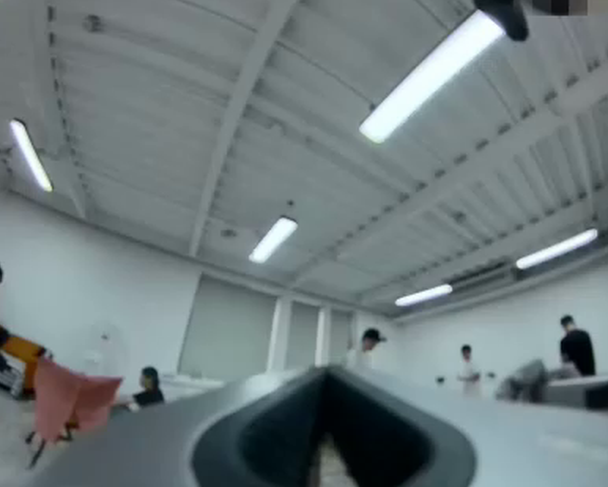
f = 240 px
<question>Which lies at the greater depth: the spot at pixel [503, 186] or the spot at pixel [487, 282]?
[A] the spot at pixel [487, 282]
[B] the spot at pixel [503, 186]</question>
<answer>A</answer>
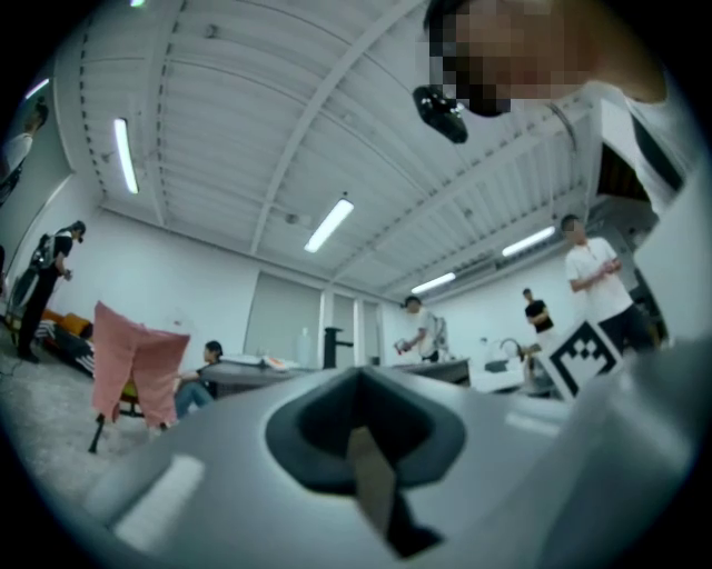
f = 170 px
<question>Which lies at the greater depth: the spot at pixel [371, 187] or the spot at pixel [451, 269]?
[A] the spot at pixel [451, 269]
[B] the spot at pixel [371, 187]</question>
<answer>A</answer>
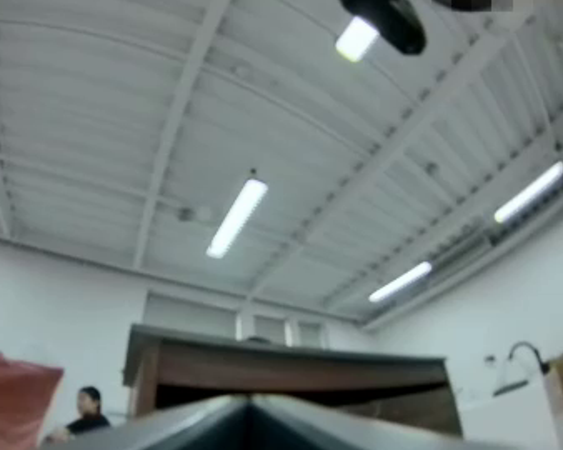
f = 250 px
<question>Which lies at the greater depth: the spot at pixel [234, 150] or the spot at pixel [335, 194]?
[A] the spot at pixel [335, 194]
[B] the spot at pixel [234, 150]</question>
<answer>A</answer>
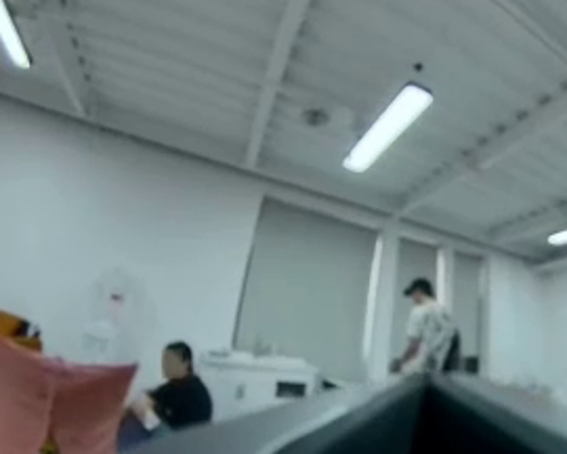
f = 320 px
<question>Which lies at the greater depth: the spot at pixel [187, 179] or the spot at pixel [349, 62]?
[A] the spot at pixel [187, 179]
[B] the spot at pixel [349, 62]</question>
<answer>A</answer>
